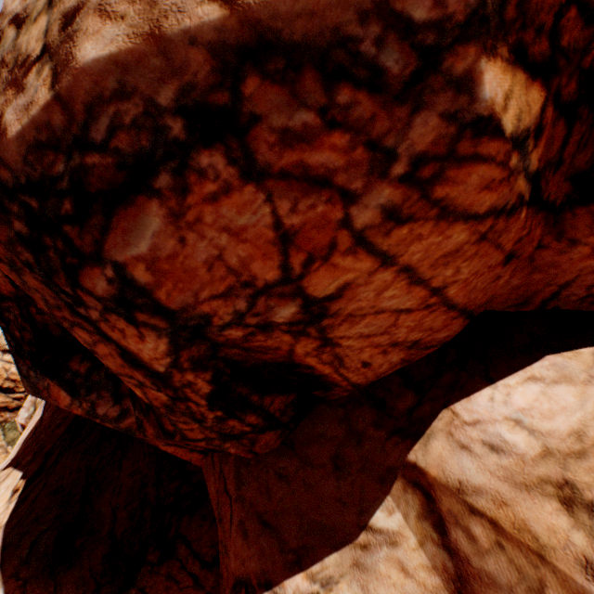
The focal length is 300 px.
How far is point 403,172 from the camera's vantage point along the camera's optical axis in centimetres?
270

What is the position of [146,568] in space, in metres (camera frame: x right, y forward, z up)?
(-3.89, 7.65, -6.99)

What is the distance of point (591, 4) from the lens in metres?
2.77

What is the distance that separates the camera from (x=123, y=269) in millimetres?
3250

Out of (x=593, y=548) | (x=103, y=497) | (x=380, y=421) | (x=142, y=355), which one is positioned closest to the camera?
(x=593, y=548)

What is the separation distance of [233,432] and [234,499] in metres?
1.60

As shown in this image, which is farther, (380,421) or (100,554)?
(100,554)

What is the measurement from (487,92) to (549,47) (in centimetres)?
96

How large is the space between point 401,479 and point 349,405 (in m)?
1.21

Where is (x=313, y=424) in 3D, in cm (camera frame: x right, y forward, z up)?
(28, 503, -216)

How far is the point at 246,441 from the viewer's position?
514 centimetres

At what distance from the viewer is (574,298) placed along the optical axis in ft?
13.1

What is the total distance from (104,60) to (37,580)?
12.4 metres

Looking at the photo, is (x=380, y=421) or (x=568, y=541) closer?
(x=568, y=541)

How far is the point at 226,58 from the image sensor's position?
2.43 metres

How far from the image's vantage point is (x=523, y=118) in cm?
267

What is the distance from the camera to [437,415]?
3980 millimetres

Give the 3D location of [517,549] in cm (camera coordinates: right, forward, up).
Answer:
(218, 293, -250)

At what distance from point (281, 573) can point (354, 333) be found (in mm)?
3749

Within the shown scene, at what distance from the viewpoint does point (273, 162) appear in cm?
273

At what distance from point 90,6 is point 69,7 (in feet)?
1.32

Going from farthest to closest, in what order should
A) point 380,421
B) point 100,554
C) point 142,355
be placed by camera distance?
point 100,554 > point 380,421 > point 142,355

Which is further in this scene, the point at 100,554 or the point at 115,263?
the point at 100,554
